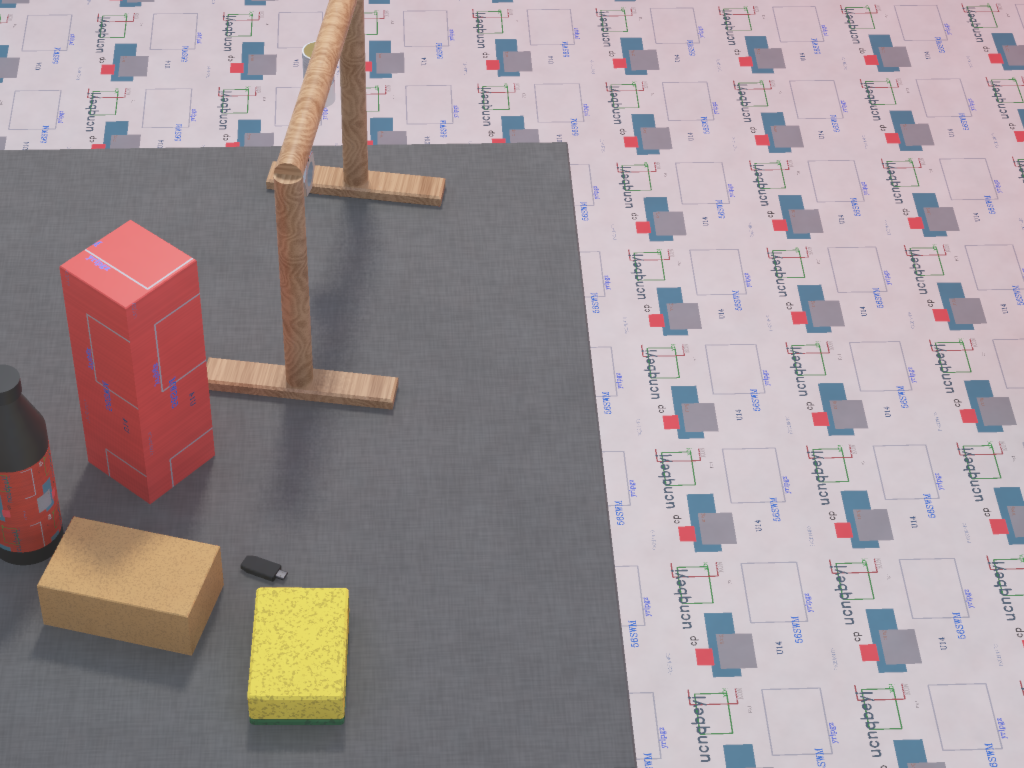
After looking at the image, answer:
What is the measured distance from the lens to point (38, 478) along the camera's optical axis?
1.727 meters

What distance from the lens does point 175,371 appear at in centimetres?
177.0

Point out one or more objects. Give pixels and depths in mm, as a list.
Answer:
- box (139,359): 1726 mm
- plug (263,568): 1776 mm

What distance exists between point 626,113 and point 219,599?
205.6 cm

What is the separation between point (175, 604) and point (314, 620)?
4.02 inches

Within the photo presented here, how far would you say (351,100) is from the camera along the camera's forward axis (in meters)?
2.033

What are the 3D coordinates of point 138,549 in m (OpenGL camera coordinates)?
(-0.279, -0.124, -1.735)

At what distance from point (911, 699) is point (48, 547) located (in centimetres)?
139.2

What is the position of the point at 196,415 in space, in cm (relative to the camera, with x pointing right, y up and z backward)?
(-24.7, -2.5, -182.1)

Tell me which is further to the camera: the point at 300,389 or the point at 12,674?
the point at 300,389

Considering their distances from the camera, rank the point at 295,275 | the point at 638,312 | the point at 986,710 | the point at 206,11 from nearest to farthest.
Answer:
the point at 295,275
the point at 986,710
the point at 638,312
the point at 206,11

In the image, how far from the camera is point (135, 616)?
170.4 centimetres

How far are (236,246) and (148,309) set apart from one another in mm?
356

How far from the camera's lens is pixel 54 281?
2.016 metres

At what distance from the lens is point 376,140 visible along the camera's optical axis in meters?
3.623

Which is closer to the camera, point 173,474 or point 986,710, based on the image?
point 173,474

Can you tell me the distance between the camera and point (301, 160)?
177.1cm

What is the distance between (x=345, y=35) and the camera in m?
1.898
